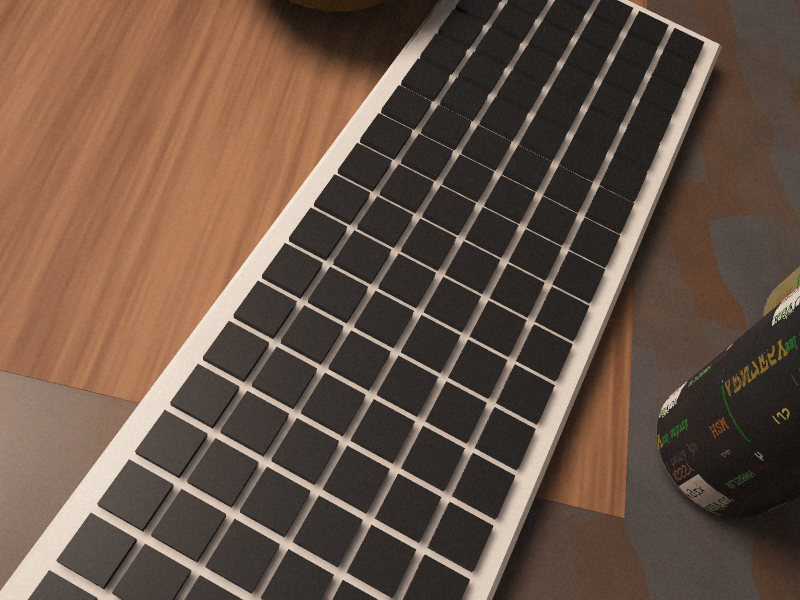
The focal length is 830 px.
Seen from the camera, the keyboard at (399,327) lies at a depth of 29.6 cm.
The camera sees point (254,29) at a depth of 37.8 cm.
Looking through the camera, point (89,12) is about 36.6 cm away.
The depth gap between point (501,559) and the farther point (645,328) is 7.0 cm.
The depth of point (593,80) is 37.5 cm.
In camera coordinates, point (215,241) has a depth of 32.0 cm.
In camera coordinates, point (586,156) has a depth of 35.2 cm.
